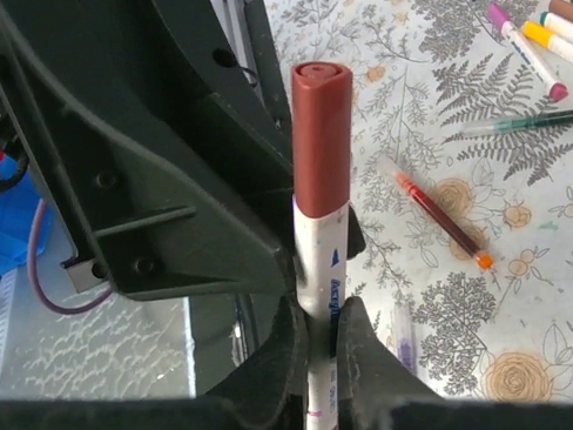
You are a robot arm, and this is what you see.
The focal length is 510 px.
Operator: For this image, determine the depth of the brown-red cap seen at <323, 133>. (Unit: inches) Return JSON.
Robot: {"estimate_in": 3.9}
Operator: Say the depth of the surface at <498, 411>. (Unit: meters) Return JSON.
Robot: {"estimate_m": 0.031}
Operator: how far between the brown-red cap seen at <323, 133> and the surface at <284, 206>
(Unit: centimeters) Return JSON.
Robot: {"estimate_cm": 5.1}
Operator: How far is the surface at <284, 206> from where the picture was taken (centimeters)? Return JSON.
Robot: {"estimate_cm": 14.6}
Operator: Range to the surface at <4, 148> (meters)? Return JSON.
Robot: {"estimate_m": 0.244}
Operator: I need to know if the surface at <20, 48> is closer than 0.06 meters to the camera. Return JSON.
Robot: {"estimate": false}
